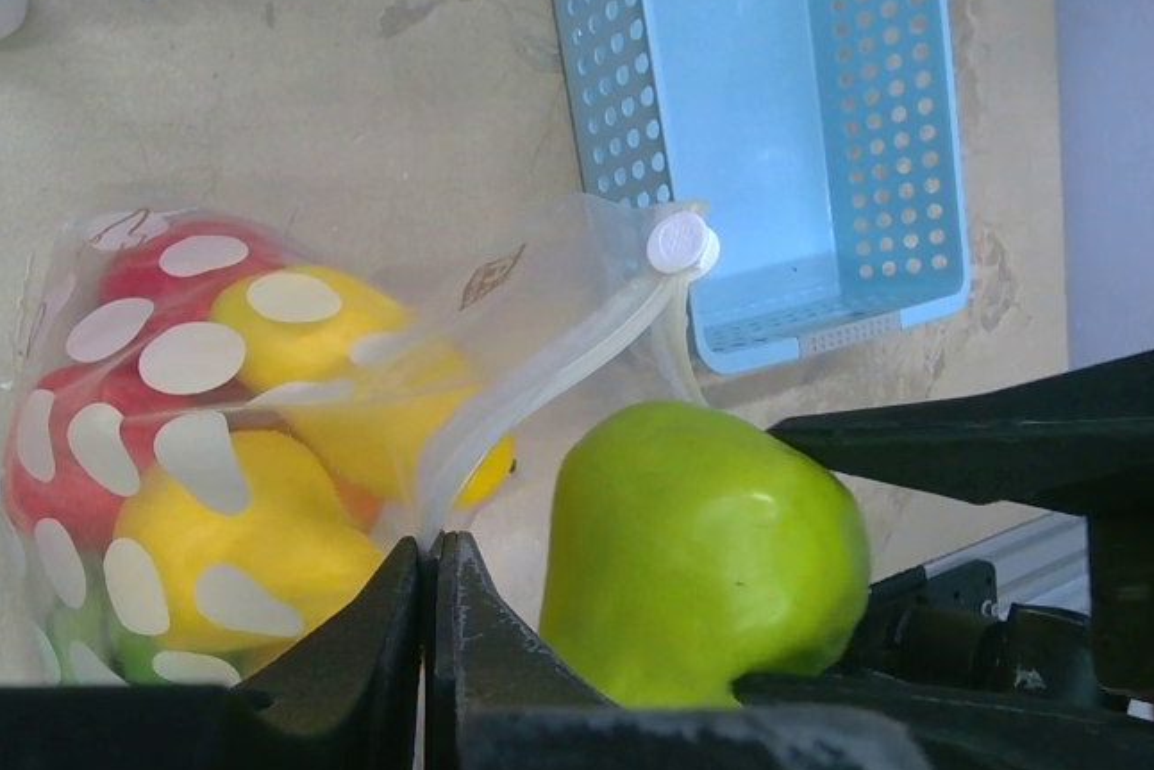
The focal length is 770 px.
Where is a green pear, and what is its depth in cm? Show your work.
Position in the image: (706, 556)
Opposite edges: (550, 543), (868, 578)
Size in pixels = √((868 − 550)² + (578 − 543)²) = 320 px
True size ≈ 6.6 cm
Distance = focal length × true size / size in pixels = 770 × 6.6 / 320 = 15.9 cm
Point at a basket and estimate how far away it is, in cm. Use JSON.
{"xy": [765, 95], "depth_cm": 47.2}
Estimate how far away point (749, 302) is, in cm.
47.7
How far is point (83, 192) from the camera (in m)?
0.32
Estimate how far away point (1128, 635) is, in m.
0.16
